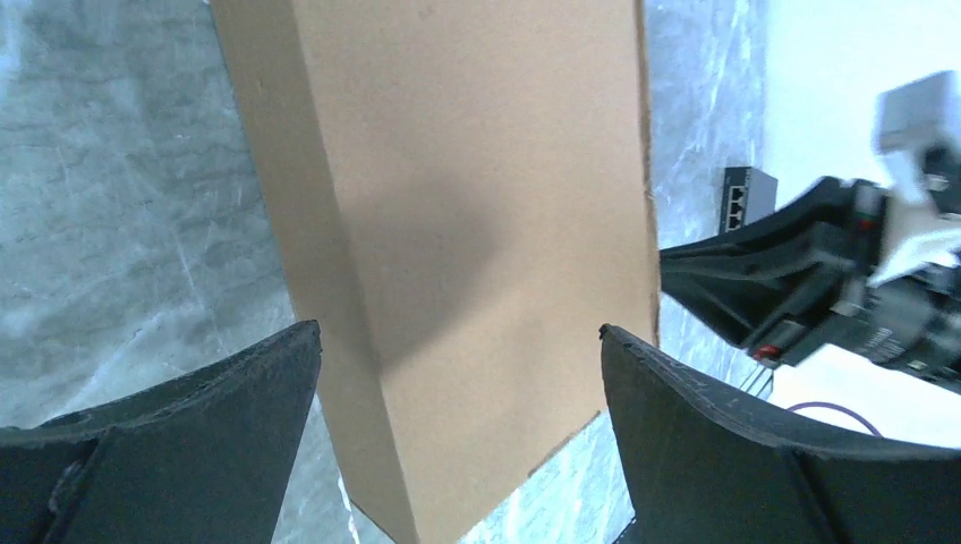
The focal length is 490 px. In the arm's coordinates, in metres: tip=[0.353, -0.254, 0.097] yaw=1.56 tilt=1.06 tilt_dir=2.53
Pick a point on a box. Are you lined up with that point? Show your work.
Box: pixel (449, 119)
Spot straight below the gripper: (410, 321)
Offset right in the image ≈ 0.014 m
Offset up in the image ≈ 0.069 m
Image right, in the arm's axes = (cos(yaw), sin(yaw)) = (cos(1.56), sin(1.56)) = (0.011, 1.000)
Image up, in the arm's axes = (-sin(yaw), cos(yaw)) = (-1.000, 0.011)
Move = offset right * image right + offset up * image up = 0.014 * (0.011, 1.000) + 0.069 * (-1.000, 0.011) = (-0.069, 0.015) m
New position = tip + move = (0.353, -0.254) + (-0.069, 0.015) = (0.284, -0.239) m
Length of the move = sqrt((-0.069)^2 + 0.015^2) = 0.071 m
Lined up (within 0.02 m)? 0.071 >= 0.02, so no
